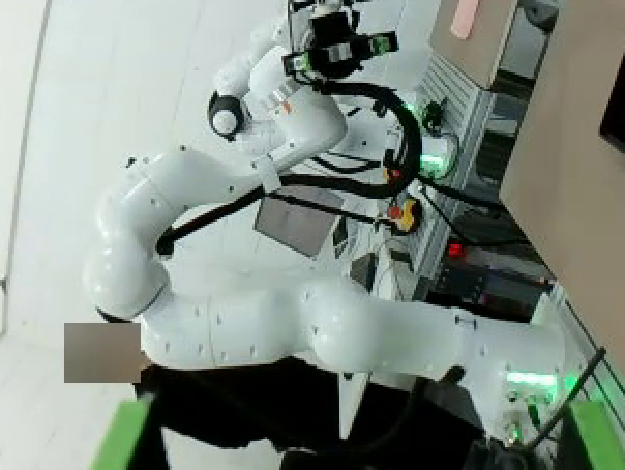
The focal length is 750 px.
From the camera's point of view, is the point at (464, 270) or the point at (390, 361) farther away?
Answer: It would be the point at (464, 270).
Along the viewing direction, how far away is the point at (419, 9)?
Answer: Estimated at 3.46 meters.
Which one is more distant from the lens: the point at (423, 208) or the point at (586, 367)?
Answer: The point at (423, 208) is the more distant one.
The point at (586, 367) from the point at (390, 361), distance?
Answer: 0.28 meters or so.
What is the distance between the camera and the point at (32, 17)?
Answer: The depth is 3.35 meters.
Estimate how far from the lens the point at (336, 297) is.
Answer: That's 1.02 meters.
